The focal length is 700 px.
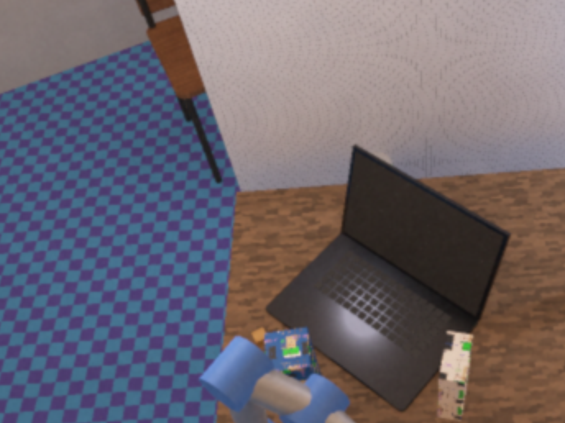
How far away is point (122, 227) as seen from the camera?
271.2 centimetres

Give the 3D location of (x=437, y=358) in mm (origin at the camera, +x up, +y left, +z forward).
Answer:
(-273, -288, 1268)

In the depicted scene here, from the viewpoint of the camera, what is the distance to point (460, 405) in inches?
44.97

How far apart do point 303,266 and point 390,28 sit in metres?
0.50

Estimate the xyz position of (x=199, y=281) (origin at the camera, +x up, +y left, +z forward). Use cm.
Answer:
(-24.7, 28.9, 249.7)

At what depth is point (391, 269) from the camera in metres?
1.41

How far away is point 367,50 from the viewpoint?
1.38 metres

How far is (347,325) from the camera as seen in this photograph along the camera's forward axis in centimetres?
134.5

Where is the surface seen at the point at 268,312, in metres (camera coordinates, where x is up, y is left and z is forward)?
(-0.201, 0.028, 1.397)

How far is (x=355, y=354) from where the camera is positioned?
1.30 metres

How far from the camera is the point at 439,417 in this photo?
1208 millimetres

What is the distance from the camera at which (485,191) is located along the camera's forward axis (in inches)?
59.26

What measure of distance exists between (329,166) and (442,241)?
1.423ft

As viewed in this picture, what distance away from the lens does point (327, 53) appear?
54.63 inches
